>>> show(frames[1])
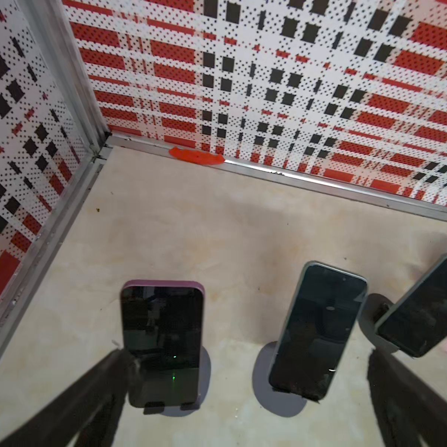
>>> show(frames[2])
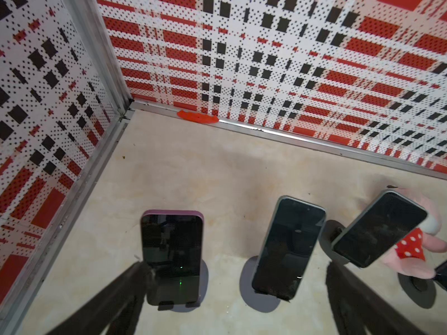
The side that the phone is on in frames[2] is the right.
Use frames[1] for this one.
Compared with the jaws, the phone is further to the right in the image.
